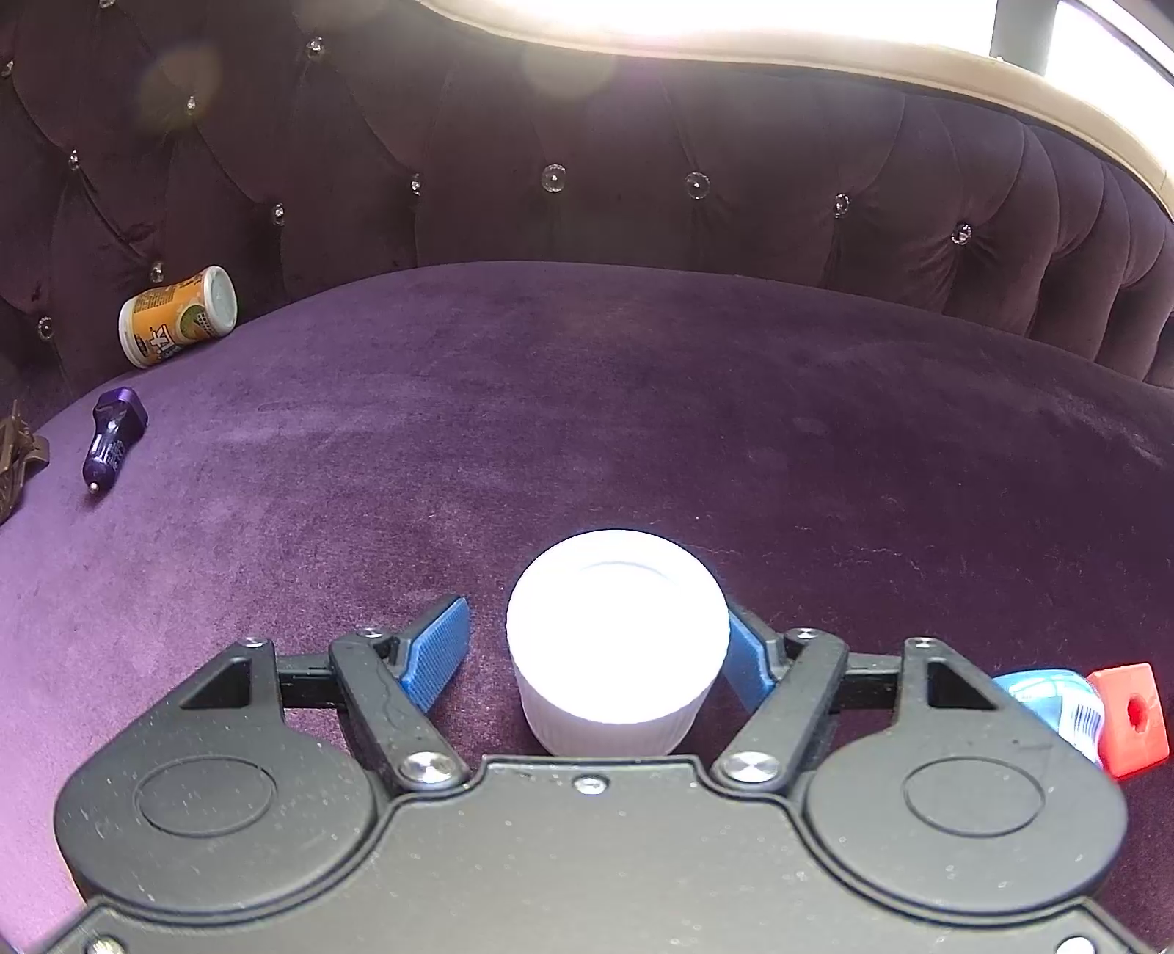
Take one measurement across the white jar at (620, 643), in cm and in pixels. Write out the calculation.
Physical span ≈ 4.3 cm
Edges: (508, 643), (728, 643)
Span in the image = 728 - 508 = 220 px
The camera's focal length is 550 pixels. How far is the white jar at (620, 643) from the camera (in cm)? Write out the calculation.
Depth = focal length * physical span / span in the image = 550 * 4.3 / 220 = 10.8 cm
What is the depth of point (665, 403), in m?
0.22
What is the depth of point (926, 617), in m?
0.15
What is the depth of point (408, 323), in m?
0.27
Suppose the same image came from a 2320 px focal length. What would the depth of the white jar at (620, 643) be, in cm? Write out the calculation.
Depth = focal length * physical span / span in the image = 2320 * 4.3 / 220 = 45.3 cm
